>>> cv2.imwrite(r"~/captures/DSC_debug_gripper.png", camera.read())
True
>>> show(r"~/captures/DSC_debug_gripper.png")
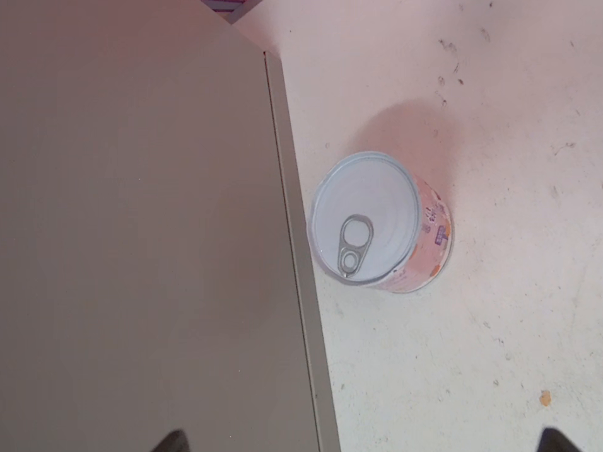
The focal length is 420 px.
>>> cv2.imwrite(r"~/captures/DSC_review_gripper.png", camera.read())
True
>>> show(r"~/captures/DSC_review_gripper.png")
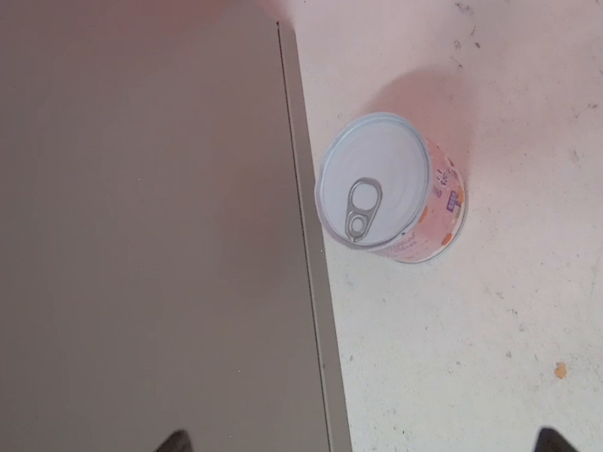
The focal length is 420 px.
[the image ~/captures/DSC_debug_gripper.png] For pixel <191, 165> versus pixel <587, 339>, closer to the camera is pixel <587, 339>.
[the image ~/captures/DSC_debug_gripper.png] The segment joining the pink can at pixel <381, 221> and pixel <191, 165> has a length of 12.3 centimetres.
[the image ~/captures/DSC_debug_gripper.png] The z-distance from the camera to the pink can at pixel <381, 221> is 23.8 centimetres.
